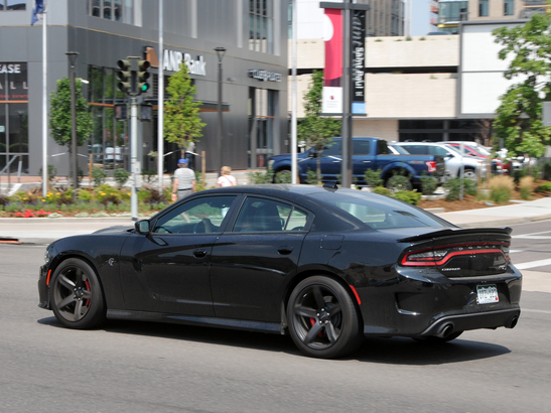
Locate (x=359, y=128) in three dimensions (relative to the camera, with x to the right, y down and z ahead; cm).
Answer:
(711, -664, 6579)

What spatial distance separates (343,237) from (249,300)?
3.45 feet

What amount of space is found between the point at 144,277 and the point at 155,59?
34.2 meters

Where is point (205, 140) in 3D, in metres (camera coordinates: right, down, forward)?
(-4.15, -3.94, 46.11)

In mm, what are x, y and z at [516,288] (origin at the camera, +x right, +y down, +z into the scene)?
(2110, 719, 6798)

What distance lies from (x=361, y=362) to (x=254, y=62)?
4645 cm

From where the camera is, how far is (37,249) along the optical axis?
55.3ft

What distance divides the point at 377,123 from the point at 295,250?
195ft

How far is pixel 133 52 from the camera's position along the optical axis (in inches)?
1549

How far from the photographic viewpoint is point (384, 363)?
257 inches

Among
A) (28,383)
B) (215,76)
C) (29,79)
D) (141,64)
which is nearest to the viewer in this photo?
(28,383)

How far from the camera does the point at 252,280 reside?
267 inches

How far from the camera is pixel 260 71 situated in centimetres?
5202

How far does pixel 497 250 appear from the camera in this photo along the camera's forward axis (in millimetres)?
6698

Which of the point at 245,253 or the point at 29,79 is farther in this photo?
the point at 29,79

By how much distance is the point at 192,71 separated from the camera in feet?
145

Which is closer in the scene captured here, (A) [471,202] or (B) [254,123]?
(A) [471,202]

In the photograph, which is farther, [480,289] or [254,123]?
[254,123]

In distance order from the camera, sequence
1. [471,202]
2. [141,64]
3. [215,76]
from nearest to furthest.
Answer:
[141,64]
[471,202]
[215,76]

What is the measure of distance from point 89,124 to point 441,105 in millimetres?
37229

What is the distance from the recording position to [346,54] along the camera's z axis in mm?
20548

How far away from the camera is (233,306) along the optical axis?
22.6ft

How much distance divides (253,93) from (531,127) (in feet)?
77.7
